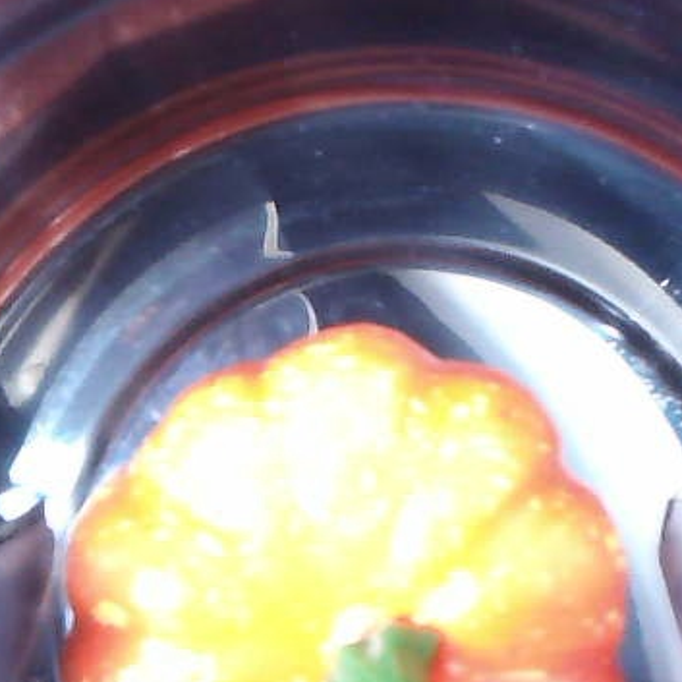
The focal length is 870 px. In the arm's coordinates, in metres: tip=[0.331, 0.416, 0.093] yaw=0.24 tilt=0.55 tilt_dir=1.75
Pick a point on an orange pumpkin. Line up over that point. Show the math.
Orange pumpkin: pixel (306, 511)
Where the gripper would land: (360, 521)
Error right in the picture ~ -0.008 m
Error up in the picture ~ 0.001 m
Picture right, in the arm's axes = (cos(yaw), sin(yaw)) = (cos(0.24), sin(0.24)) = (0.971, 0.238)
Picture up, in the arm's axes = (-sin(yaw), cos(yaw)) = (-0.238, 0.971)
Move = error right * picture right + error up * picture up = -0.008 * (0.971, 0.238) + 0.001 * (-0.238, 0.971) = (-0.008, -0.001) m
New position = tip + move = (0.331, 0.416) + (-0.008, -0.001) = (0.323, 0.415) m
Distance to move = sqrt((-0.008)**2 + (-0.001)**2) = 0.008 m
Lined up before the move (within 0.02 m)? 0.008 < 0.02, so yes
